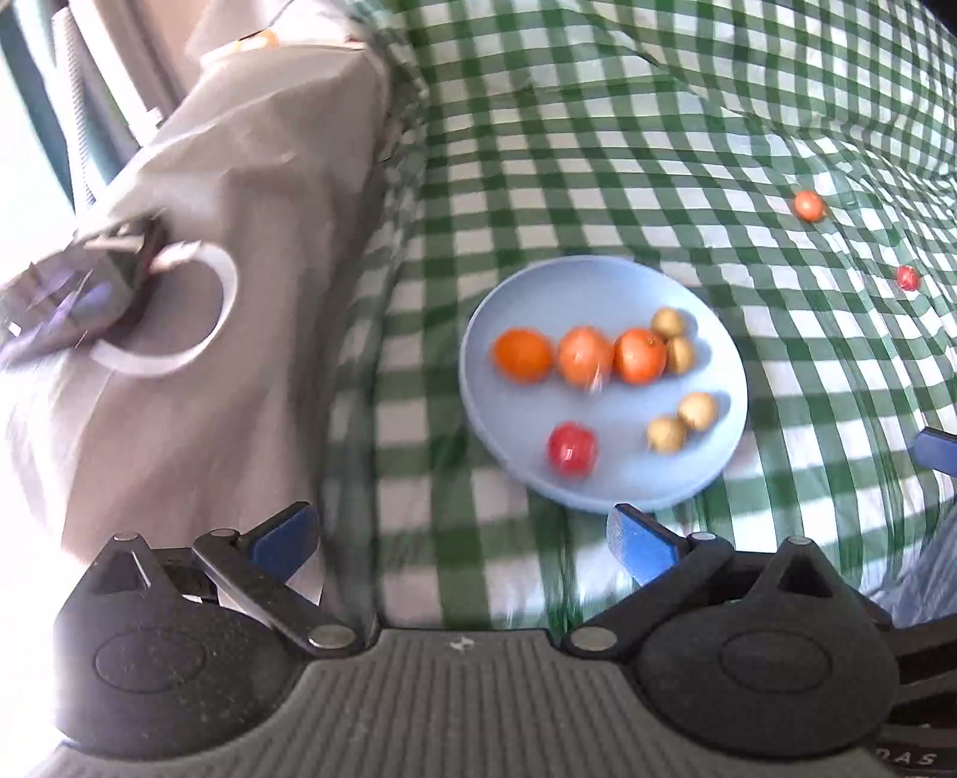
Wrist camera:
quick q: the red wrapped fruit near [572, 449] or the light blue plate near [604, 479], which is smaller in real life?
=> the red wrapped fruit
Judging by the image, which way, down or up, should the light blue plate near [604, 479] go to reach the small orange fruit near [808, 204]?
=> up
For the red wrapped fruit near [572, 449] to reach the location of the small orange fruit near [808, 204], what distances along the camera's left/right, up/down and forward/back are needed?
=> right 33.0cm, up 24.9cm, forward 11.0cm
To place the light blue plate near [604, 479] at the small orange fruit near [808, 204], which direction across the image would it travel, left or right?
=> right
